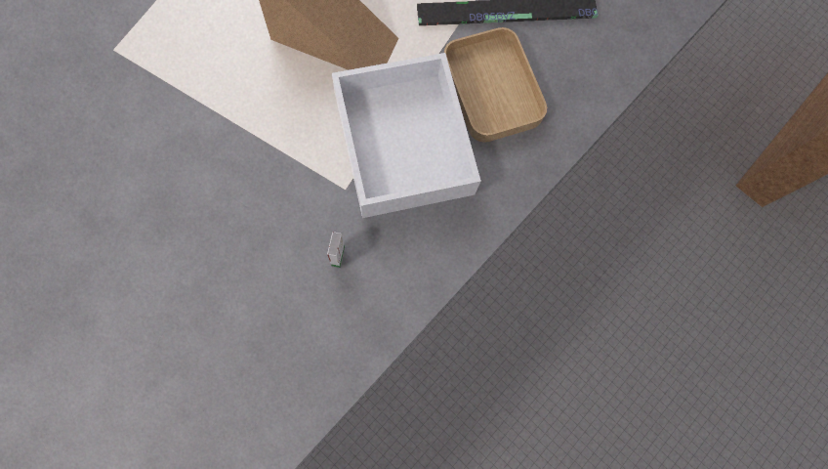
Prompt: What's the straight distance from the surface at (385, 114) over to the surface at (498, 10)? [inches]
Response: 8.8 inches

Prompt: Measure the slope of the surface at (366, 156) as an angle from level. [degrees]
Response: 0°

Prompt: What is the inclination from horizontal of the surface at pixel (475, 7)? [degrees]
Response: 0°

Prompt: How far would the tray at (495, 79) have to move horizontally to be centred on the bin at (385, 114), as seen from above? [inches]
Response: 5.7 inches

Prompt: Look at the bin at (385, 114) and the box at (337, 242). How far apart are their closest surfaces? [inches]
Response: 1.7 inches

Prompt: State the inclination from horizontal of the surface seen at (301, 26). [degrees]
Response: 90°

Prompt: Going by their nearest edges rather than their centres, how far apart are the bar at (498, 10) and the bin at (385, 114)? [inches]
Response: 2.9 inches

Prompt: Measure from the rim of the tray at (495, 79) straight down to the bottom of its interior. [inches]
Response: 0.7 inches

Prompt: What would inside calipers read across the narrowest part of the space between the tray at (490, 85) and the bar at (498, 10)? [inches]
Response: 0.9 inches

